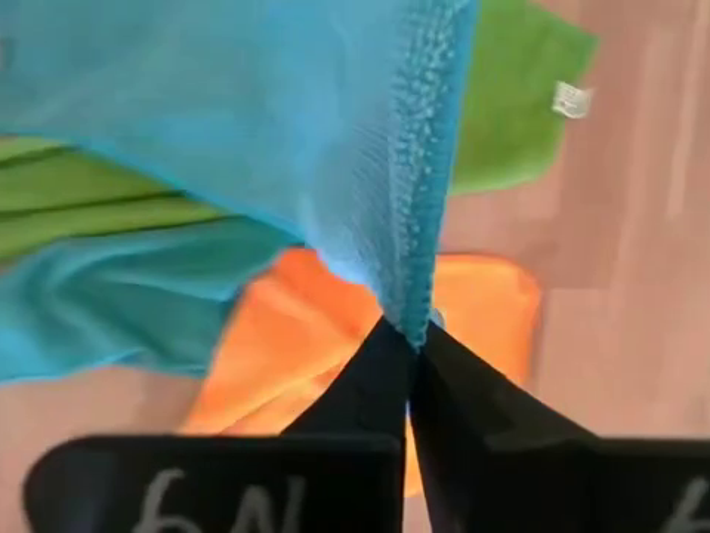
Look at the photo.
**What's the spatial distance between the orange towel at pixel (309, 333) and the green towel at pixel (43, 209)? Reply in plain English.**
My estimate is 17.6 cm.

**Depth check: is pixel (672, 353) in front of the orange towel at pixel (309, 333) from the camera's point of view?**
no

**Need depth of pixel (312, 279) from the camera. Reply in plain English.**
The camera is 31.1 cm from pixel (312, 279).

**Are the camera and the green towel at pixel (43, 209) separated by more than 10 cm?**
yes

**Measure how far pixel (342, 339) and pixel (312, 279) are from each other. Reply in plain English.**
Straight line: 4.5 cm.

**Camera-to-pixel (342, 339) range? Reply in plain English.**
Estimated at 29.4 cm.

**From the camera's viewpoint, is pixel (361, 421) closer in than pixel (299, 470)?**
no

